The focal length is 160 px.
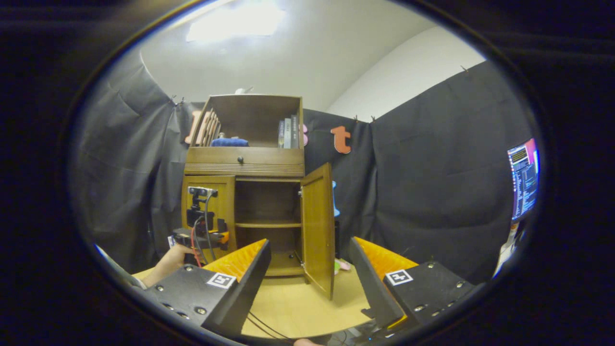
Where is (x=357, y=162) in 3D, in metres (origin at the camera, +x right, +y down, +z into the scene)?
(0.416, -0.141, 1.261)

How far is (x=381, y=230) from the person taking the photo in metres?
1.09

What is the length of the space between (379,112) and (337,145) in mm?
825

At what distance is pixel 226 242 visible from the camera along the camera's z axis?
483mm

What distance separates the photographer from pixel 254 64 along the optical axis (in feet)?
5.41

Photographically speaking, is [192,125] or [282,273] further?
[192,125]

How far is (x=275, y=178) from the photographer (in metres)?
0.65

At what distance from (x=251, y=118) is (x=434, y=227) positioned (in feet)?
4.92

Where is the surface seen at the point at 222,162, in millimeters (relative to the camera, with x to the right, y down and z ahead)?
(-374, -69, 594)

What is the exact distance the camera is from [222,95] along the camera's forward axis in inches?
28.77

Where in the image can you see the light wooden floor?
(307, 307)

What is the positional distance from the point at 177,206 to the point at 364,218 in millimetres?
1377

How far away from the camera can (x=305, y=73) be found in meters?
1.98

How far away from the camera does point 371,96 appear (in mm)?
1679

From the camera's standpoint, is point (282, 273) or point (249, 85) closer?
point (282, 273)

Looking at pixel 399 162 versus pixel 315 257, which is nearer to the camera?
pixel 315 257

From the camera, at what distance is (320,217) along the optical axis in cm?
46.2

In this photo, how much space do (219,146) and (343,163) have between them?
93.4cm
